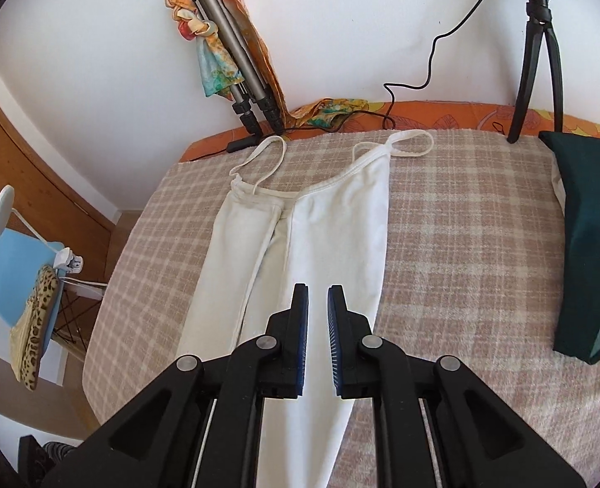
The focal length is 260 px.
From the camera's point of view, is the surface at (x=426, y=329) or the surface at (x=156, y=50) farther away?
When the surface at (x=156, y=50) and the surface at (x=426, y=329) are compared by camera distance, the farther is the surface at (x=156, y=50).
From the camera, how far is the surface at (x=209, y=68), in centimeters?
Relative to the camera, the surface at (x=209, y=68) sits at a depth of 28.8 cm.
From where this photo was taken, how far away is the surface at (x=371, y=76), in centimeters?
In camera coordinates, the surface at (x=371, y=76) has a depth of 30.2 cm.
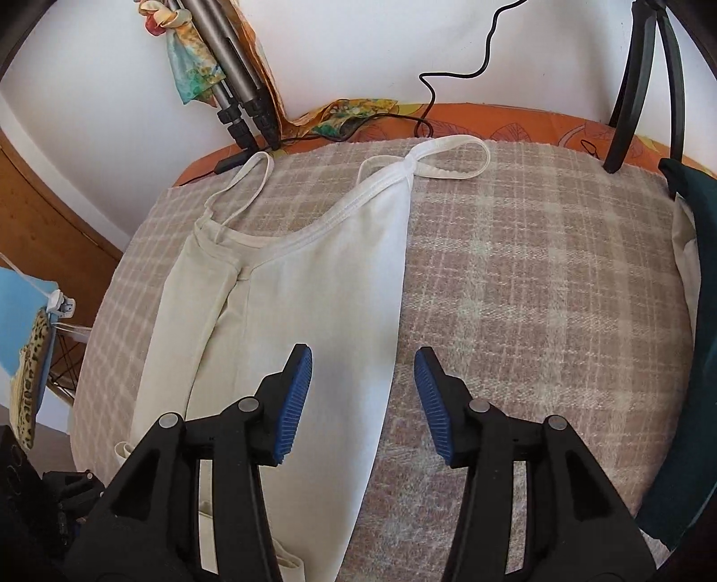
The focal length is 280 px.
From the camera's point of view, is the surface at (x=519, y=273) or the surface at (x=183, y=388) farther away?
When the surface at (x=183, y=388) and the surface at (x=519, y=273) are compared by camera distance, the farther is the surface at (x=183, y=388).
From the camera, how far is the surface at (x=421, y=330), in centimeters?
Relative to the camera, the surface at (x=421, y=330) sits at a depth of 13.0 cm.
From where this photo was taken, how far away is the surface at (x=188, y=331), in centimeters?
In camera coordinates, the surface at (x=188, y=331) has a depth of 17.6 cm.
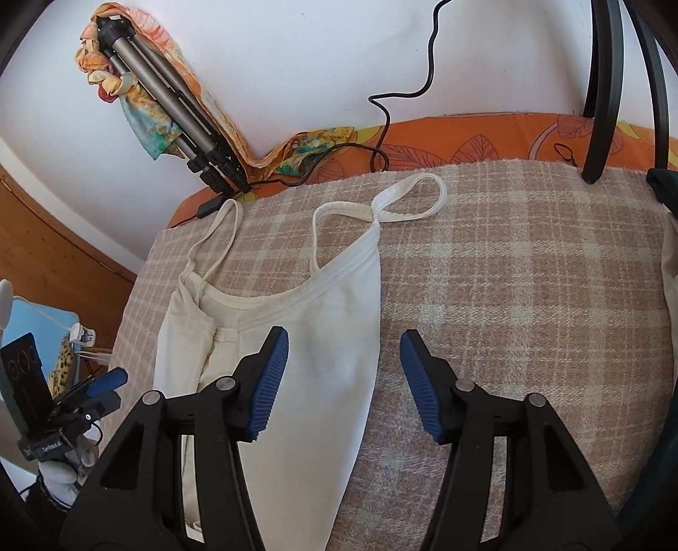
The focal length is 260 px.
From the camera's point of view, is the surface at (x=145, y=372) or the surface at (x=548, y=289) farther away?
When the surface at (x=548, y=289) and the surface at (x=145, y=372) are compared by camera distance, the farther is the surface at (x=145, y=372).
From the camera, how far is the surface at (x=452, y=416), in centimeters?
Relative to the camera, the surface at (x=452, y=416) sits at a depth of 6.5 cm.
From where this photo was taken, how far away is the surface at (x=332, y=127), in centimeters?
In camera coordinates, the surface at (x=332, y=127) has a depth of 25.4 cm.
